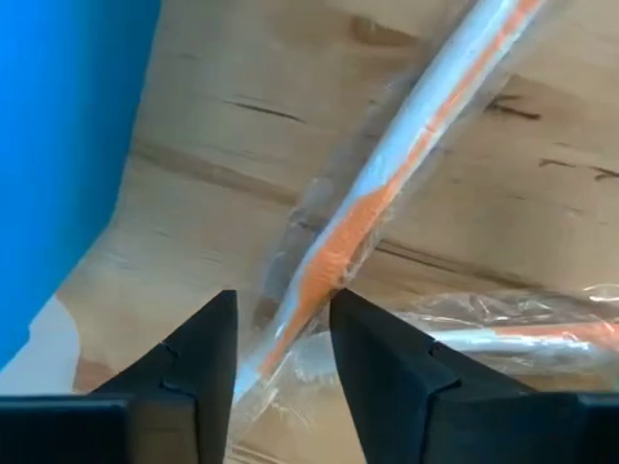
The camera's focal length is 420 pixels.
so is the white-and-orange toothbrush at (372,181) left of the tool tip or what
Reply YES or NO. NO
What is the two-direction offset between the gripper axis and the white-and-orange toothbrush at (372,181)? right: 1.9 cm, up: 3.1 cm
